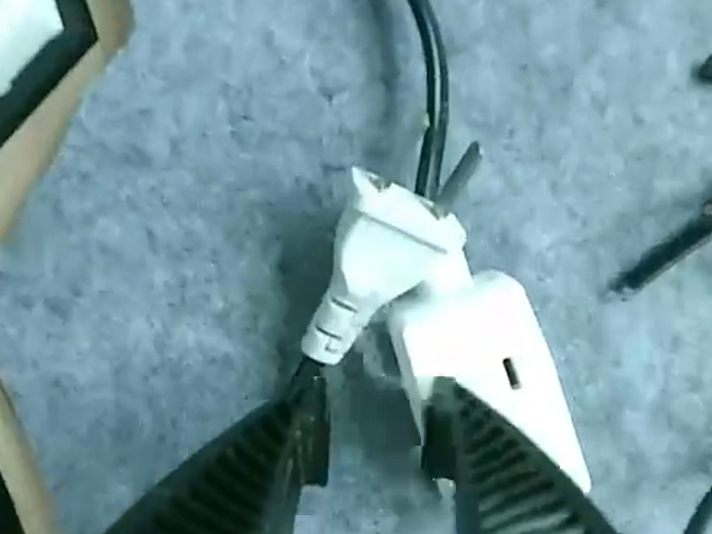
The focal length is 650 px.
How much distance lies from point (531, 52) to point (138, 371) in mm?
107

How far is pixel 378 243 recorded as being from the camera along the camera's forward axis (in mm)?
119

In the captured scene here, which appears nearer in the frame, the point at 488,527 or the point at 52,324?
the point at 488,527

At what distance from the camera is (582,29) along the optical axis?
13.6 cm

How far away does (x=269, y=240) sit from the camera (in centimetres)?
13.9

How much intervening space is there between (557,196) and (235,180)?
0.225ft

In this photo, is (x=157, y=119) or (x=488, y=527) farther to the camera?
(x=157, y=119)

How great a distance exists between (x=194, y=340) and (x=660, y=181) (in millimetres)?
106

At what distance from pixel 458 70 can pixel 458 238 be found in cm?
3.9

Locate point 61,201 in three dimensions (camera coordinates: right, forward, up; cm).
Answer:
(-6.0, 13.7, 1.3)

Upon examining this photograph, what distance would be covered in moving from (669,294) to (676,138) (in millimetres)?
34

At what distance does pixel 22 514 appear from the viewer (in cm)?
14.5

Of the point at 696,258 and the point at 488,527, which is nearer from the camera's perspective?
the point at 488,527

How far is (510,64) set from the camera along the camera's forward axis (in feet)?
0.45

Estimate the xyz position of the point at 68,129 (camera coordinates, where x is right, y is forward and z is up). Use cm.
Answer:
(-5.8, 13.6, 2.8)

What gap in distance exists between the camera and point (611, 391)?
0.469ft

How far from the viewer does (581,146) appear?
13.8cm

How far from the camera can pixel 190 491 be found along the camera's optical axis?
0.10 m

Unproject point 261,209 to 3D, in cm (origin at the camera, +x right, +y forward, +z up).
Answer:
(-2.0, 13.8, 1.2)

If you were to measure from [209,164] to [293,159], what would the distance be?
0.057 ft

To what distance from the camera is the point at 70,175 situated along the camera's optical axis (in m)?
0.14
